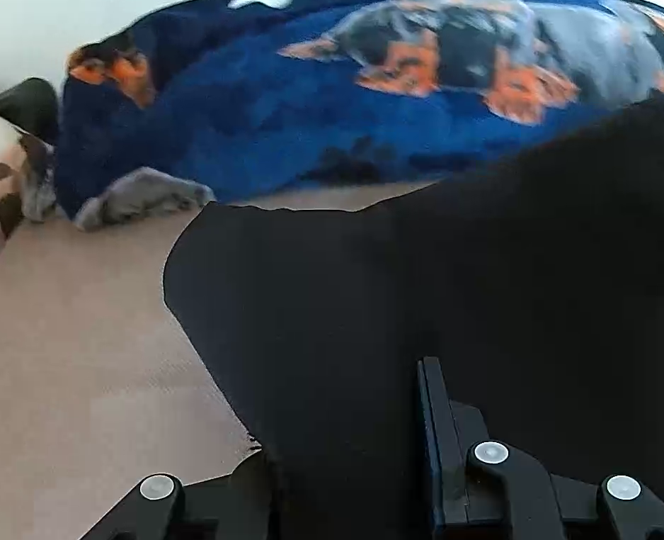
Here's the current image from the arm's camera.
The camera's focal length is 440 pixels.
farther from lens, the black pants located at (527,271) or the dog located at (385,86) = dog
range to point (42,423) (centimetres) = 20.2
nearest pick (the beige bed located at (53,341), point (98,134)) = beige bed located at (53,341)
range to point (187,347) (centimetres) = 23.1
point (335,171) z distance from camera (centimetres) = 33.1
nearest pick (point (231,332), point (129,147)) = point (231,332)
